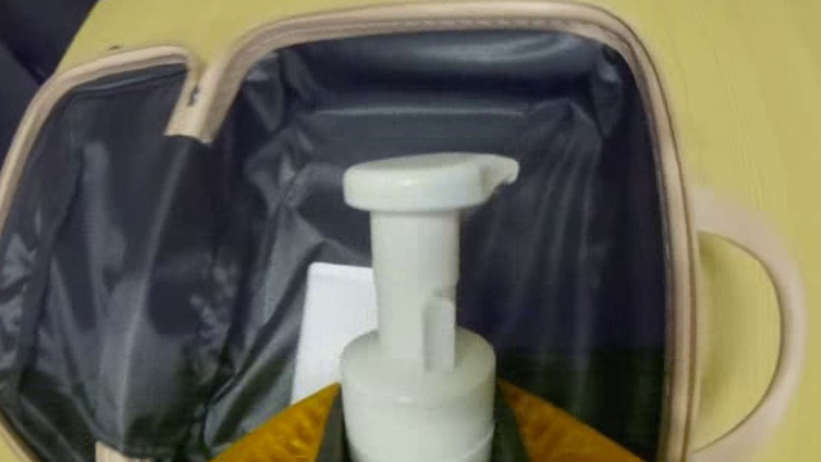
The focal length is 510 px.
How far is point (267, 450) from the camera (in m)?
0.10
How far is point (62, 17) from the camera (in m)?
0.41
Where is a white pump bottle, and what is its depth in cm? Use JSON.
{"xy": [421, 361], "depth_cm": 10.6}
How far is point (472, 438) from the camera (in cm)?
10.6
